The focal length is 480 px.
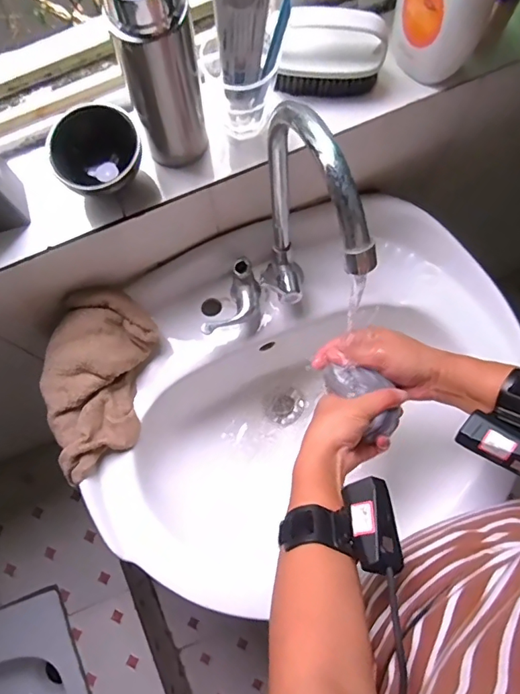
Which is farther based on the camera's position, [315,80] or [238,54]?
[315,80]

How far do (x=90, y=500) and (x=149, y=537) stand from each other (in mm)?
85

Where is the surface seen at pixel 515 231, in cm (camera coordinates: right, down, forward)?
(75.0, -33.1, 151.1)

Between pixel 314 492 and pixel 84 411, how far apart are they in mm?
299

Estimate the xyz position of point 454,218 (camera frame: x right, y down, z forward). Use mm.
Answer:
(591, -383, 1562)

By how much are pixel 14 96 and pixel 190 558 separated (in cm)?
55.2

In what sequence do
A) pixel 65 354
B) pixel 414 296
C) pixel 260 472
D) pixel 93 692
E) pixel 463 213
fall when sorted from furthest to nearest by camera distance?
1. pixel 463 213
2. pixel 93 692
3. pixel 260 472
4. pixel 414 296
5. pixel 65 354

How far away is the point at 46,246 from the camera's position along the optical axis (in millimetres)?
489

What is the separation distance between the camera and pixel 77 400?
1.809 feet

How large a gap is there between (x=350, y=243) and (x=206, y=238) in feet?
0.934

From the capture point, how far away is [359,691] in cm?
28.5

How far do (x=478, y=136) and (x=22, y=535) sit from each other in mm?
1583

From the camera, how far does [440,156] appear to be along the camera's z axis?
4.747 ft

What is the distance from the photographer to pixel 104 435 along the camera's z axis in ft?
1.837

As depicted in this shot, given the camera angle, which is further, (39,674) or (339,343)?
(39,674)

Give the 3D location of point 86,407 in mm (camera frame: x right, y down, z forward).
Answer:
(-207, 74, 558)

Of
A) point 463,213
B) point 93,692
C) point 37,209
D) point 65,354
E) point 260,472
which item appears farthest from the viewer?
point 463,213

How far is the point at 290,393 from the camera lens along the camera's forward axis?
74.7cm

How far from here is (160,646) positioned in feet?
3.555

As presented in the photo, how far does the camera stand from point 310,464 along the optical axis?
0.429 metres

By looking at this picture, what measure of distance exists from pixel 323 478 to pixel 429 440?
0.257 m

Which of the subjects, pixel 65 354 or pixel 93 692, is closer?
pixel 65 354

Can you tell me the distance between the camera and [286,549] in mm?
370
